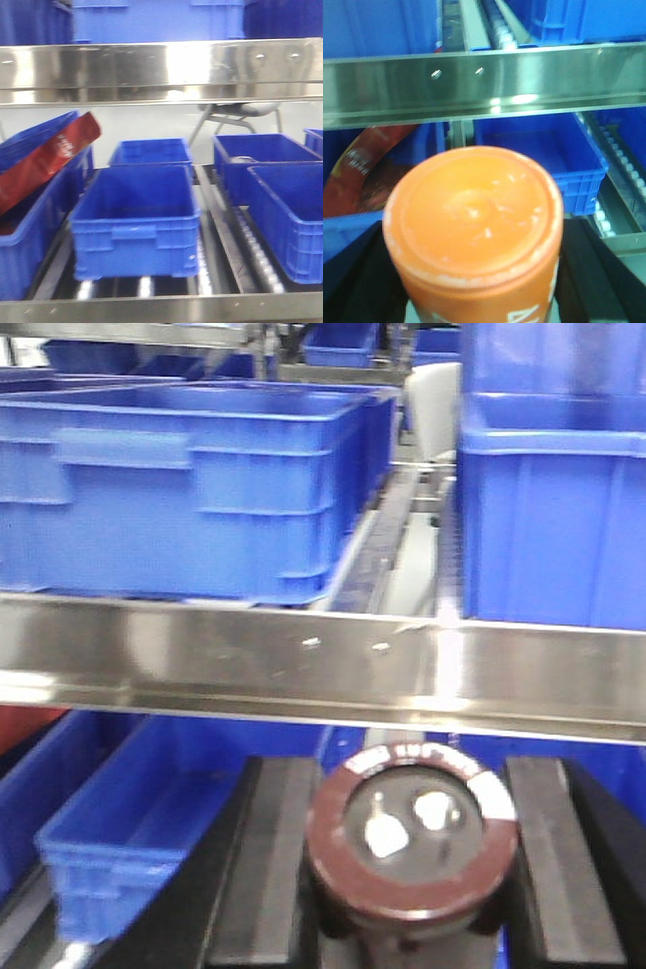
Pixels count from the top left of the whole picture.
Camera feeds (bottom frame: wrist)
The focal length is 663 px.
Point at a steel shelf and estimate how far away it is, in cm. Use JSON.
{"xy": [409, 676], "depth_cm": 54.2}
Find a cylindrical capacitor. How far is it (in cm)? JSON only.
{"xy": [412, 840], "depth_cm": 9.1}
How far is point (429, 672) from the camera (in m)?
0.541
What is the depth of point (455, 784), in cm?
9.9
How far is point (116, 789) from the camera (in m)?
0.818
